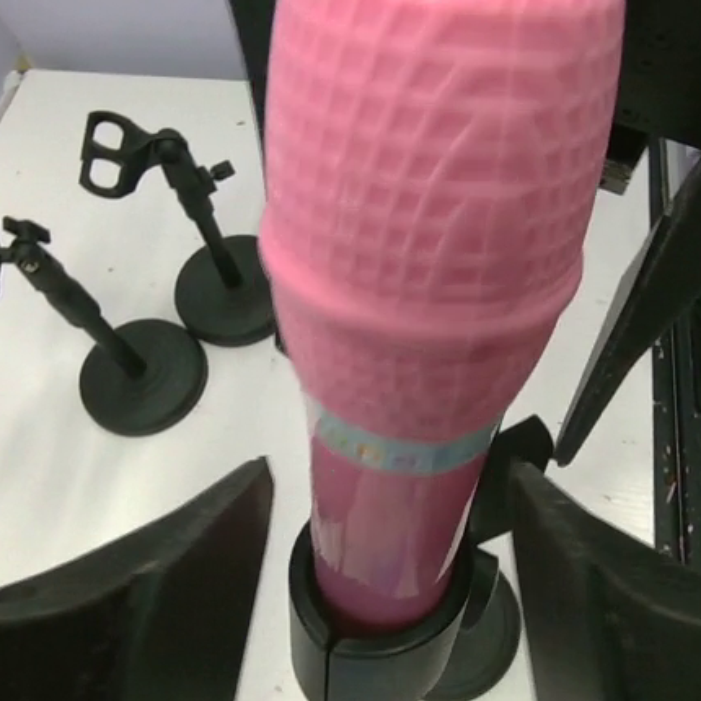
Work out how far left or right the pink microphone is from the claw. (Unit: mm)
9 mm to the right.
